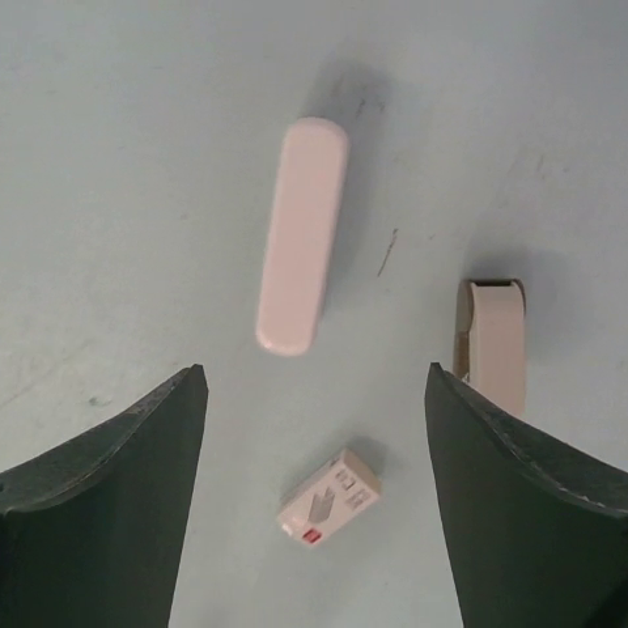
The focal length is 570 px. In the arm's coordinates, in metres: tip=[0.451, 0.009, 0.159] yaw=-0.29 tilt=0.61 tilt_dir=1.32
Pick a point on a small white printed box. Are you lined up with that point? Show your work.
Small white printed box: pixel (340, 491)
Where the gripper would land if lowered straight down: (322, 288)
Gap right in the picture ≈ 0.010 m
Gap up in the picture ≈ -0.119 m
Picture right, in the arm's axes = (cos(yaw), sin(yaw)) = (cos(-0.29), sin(-0.29)) = (0.958, -0.286)
Picture up, in the arm's axes = (-sin(yaw), cos(yaw)) = (0.286, 0.958)
Move = gap right × picture right + gap up × picture up = 0.010 × (0.958, -0.286) + (-0.119) × (0.286, 0.958) = (-0.024, -0.117) m
Goal = tip + move = (0.451, 0.009) + (-0.024, -0.117) = (0.427, -0.108) m
Distance to move = √((-0.024)² + (-0.117)²) = 0.119 m
Lined up (within 0.02 m)? 0.119 ≥ 0.02, so no
